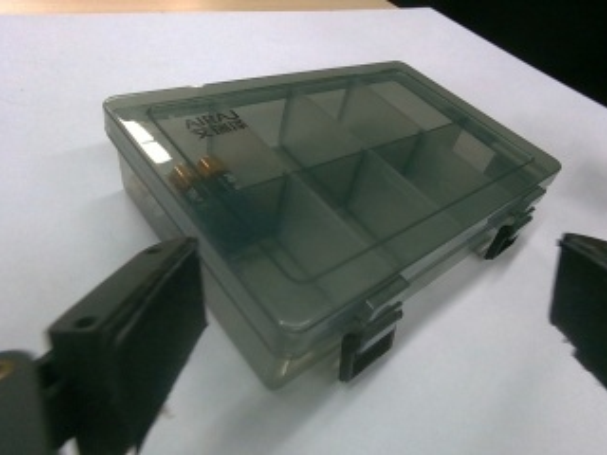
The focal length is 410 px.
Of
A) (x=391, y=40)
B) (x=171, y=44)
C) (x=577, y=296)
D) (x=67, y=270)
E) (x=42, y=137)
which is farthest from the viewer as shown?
(x=391, y=40)

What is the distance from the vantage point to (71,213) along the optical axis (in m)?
0.191

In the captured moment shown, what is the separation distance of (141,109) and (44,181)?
0.196ft

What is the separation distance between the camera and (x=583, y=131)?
0.396 metres

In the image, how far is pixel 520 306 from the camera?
208 millimetres

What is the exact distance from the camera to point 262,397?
0.493 ft

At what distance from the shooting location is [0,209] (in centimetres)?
18.4

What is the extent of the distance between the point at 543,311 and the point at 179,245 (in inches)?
7.87

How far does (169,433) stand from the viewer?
13.7cm

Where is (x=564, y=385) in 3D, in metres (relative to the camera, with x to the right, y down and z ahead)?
(0.120, 0.073, 0.178)

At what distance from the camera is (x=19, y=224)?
181 mm

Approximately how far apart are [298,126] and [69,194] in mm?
113

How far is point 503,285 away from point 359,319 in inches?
4.57

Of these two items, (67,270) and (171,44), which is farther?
(171,44)

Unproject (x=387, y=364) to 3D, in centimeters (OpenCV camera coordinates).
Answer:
(3.5, 5.7, 16.9)

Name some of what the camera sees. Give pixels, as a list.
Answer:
- box [334, 200]

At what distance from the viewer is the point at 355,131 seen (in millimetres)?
234

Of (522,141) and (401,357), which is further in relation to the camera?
(522,141)
